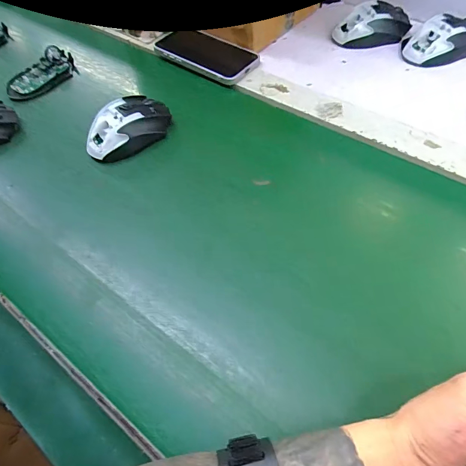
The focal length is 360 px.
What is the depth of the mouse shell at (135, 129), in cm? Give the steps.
Opposite edges: (86, 152), (168, 107)
Physical span ~ 11.9 cm
Apparent span = sqrt((168 - 86)**2 + (152 - 107)**2) = 94 px
Depth = focal length * physical span / apparent span = 360 * 11.9 / 94 = 45.6 cm
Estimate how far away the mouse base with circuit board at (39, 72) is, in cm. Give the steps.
Opposite edges: (7, 94), (71, 55)
Physical span ~ 11.6 cm
Apparent span = sqrt((71 - 7)**2 + (94 - 55)**2) = 75 px
Depth = focal length * physical span / apparent span = 360 * 11.6 / 75 = 55.7 cm
